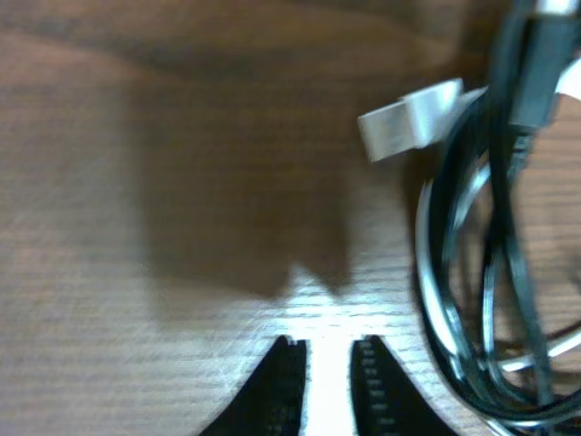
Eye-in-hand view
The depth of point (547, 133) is 10 centimeters.
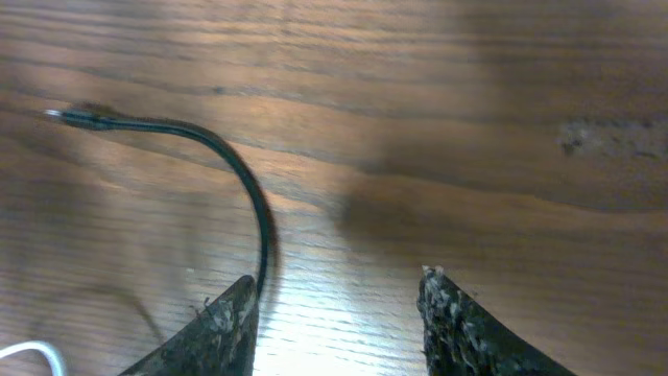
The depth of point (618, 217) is 14 centimeters.
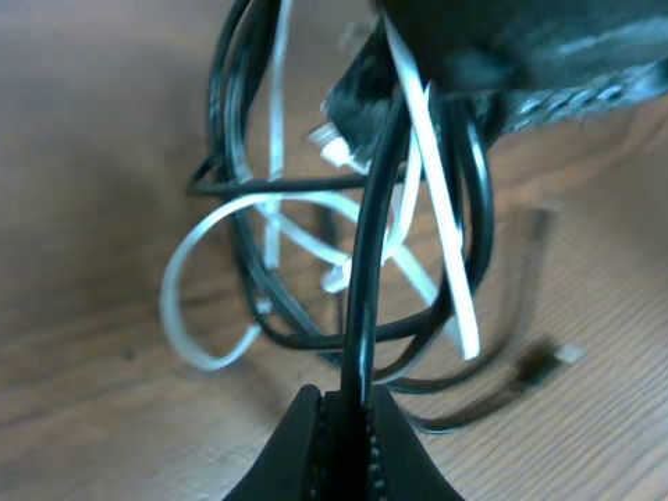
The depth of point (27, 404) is 19 centimeters.
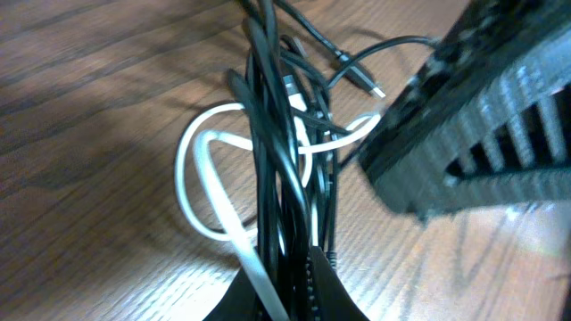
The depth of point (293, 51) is 18 centimeters.
